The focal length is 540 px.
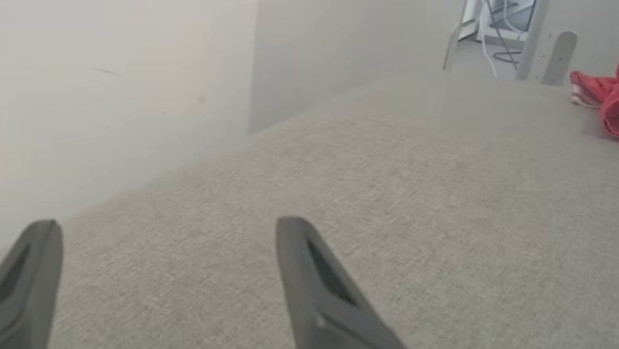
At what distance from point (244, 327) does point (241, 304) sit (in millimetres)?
13

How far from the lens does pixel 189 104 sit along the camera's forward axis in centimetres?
59.5

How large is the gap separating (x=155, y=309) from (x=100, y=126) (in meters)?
0.324

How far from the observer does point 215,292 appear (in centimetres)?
23.3

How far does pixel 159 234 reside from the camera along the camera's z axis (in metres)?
0.273

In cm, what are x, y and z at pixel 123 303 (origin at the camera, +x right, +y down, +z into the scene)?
(-7.8, 5.5, 22.2)

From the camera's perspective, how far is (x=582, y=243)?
291 mm

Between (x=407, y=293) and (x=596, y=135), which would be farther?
(x=596, y=135)

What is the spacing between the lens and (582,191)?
1.117 feet

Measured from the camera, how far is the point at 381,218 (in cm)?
29.9

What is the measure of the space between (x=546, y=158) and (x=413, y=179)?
96 mm

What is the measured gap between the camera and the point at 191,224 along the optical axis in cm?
28.2

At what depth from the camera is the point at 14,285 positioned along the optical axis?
0.080 m

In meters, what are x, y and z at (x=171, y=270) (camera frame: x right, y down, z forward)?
(-0.063, 0.044, 0.246)

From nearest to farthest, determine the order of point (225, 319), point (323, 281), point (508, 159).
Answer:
point (323, 281) → point (225, 319) → point (508, 159)

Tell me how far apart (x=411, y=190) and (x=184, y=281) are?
14.8 cm

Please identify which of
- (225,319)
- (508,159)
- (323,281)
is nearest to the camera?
(323,281)

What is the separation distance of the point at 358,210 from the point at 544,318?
98 mm

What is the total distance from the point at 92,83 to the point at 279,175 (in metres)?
0.242

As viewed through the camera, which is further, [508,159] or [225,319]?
[508,159]

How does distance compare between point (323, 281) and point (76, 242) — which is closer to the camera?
point (323, 281)

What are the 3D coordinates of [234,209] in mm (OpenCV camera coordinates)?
(-41, 19, 300)

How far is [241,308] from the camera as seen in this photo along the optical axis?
22.6 centimetres
